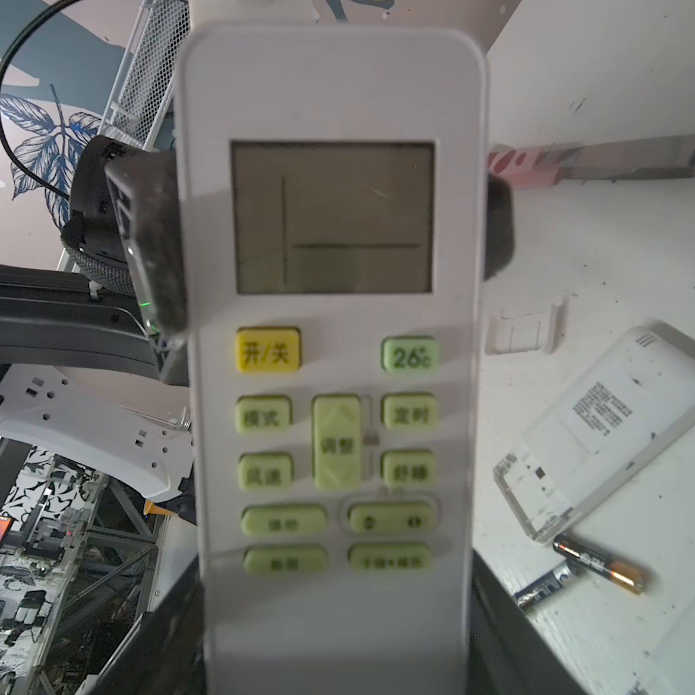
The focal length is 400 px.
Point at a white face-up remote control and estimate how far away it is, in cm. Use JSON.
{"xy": [331, 122], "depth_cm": 6.5}
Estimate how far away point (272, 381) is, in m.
0.07
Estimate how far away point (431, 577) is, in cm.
7.7
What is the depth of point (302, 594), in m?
0.08
